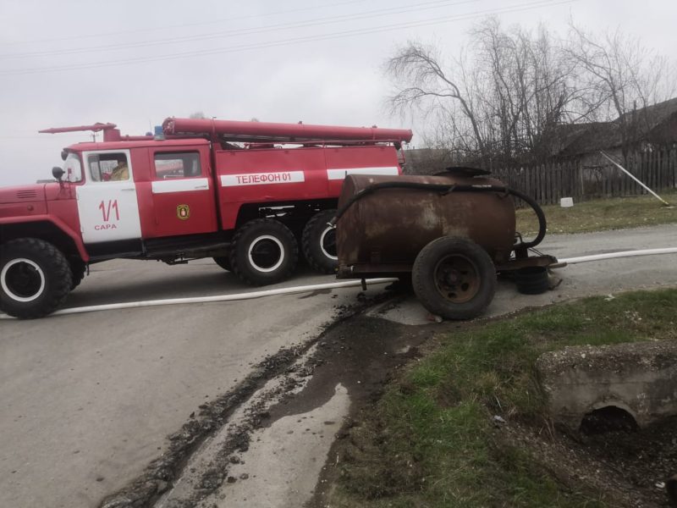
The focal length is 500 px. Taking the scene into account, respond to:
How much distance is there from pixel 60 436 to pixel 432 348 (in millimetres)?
3116

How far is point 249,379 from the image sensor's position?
4.41m

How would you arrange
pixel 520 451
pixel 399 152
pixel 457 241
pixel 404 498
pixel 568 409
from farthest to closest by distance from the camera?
pixel 399 152, pixel 457 241, pixel 568 409, pixel 520 451, pixel 404 498

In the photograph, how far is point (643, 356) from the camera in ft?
13.0

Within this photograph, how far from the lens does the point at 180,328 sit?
19.7 ft

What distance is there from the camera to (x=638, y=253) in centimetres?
692

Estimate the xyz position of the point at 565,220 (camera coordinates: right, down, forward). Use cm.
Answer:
(612, -90, 1338)

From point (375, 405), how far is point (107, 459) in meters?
1.86

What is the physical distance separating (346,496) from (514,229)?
14.0 feet

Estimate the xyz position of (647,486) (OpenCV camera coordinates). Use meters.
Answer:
(2.13, 1.60, 3.43)

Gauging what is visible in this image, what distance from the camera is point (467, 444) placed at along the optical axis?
10.1ft

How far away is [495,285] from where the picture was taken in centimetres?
548

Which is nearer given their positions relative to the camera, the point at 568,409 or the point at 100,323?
the point at 568,409

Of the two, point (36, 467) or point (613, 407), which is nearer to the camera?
point (36, 467)

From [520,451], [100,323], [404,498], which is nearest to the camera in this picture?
[404,498]

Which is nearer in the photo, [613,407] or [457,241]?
[613,407]

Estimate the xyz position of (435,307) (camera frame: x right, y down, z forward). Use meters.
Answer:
(1.04, 0.58, 5.36)

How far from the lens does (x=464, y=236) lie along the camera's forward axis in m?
5.75

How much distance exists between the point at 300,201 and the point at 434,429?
5.88 metres

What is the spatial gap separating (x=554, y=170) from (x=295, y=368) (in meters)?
16.2

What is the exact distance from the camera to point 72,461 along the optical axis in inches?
130

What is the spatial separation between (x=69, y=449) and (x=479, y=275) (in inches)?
164

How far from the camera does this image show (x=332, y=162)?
8.64 metres
